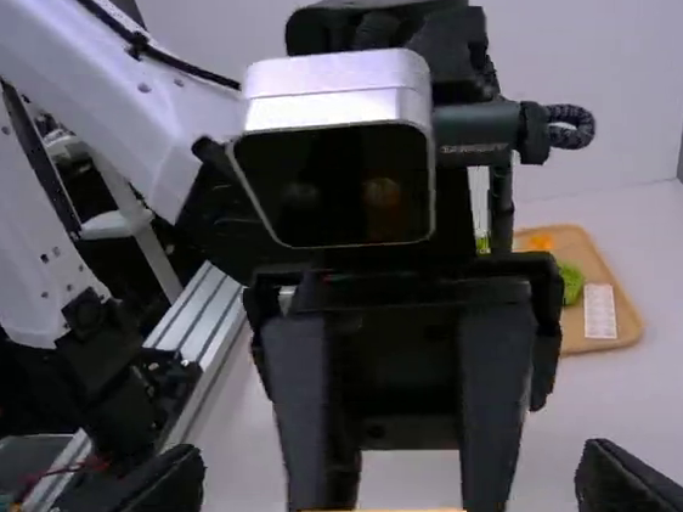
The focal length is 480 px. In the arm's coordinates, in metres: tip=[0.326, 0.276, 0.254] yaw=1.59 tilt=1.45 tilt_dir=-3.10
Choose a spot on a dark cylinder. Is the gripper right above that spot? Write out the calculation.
Dark cylinder: pixel (473, 129)
Spot straight below the gripper: below the picture
Error right in the picture ≈ 0.028 m
Error up in the picture ≈ 0.054 m
Picture right, in the arm's axes = (cos(yaw), sin(yaw)) = (cos(1.59), sin(1.59)) = (-0.019, 1.000)
Picture up, in the arm's axes = (-sin(yaw), cos(yaw)) = (-1.000, -0.019)
Move = error right · picture right + error up · picture up = 0.028 · (-0.019, 1.000) + 0.054 · (-1.000, -0.019) = (-0.055, 0.027) m
New position = tip + move = (0.326, 0.276) + (-0.055, 0.027) = (0.271, 0.303) m
Distance to move = √((-0.055)² + 0.027²) = 0.061 m
Lined up (within 0.02 m)? 0.061 ≥ 0.02, so no
